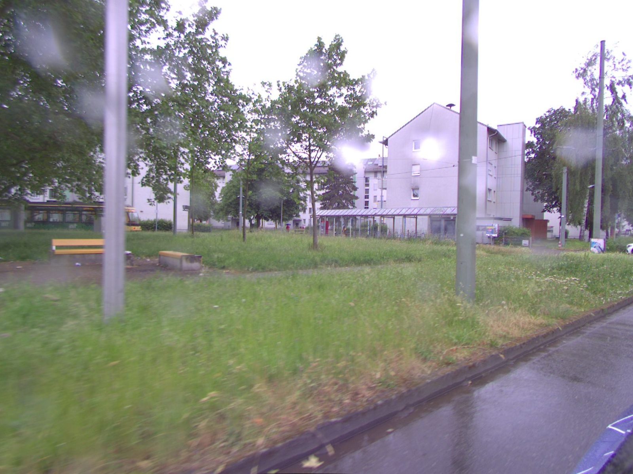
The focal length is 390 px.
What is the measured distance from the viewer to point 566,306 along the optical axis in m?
6.71

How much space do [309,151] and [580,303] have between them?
13.3 m

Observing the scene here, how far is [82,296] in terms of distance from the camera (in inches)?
198

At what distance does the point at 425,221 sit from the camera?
4383cm

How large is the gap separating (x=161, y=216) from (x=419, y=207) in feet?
116

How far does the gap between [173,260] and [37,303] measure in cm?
756

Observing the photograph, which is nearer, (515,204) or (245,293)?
(245,293)

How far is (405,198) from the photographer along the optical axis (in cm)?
4517

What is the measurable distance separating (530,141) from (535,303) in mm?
47373

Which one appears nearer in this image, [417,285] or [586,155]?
[417,285]

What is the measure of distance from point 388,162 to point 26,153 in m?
38.1

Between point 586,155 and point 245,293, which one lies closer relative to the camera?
point 245,293

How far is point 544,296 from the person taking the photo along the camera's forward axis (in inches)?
284

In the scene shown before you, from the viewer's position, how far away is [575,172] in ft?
110

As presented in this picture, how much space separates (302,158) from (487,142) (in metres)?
28.6

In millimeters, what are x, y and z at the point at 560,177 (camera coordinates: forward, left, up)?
(38153, -23214, 5477)

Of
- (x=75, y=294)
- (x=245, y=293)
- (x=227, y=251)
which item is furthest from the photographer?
(x=227, y=251)

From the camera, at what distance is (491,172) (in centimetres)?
4193

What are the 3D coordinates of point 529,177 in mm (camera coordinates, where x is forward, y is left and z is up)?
(52147, -27835, 7553)

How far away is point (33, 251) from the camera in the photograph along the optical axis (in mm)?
13388

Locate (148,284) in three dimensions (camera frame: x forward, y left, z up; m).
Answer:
(5.81, 2.51, -0.68)

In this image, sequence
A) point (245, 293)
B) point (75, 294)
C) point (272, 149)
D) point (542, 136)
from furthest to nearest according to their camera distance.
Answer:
1. point (542, 136)
2. point (272, 149)
3. point (245, 293)
4. point (75, 294)

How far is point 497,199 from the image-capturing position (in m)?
44.7
